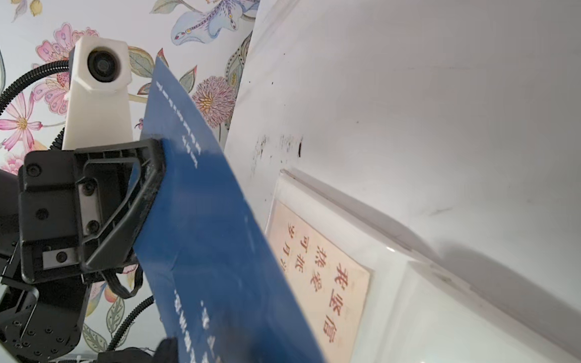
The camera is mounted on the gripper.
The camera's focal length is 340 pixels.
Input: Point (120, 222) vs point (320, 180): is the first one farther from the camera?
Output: no
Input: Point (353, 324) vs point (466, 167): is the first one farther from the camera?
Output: yes
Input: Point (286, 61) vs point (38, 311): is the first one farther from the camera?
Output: yes
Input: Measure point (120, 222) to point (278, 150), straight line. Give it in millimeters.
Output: 249
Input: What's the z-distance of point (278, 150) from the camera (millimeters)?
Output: 379
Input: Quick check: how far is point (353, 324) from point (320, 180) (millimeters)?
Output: 114
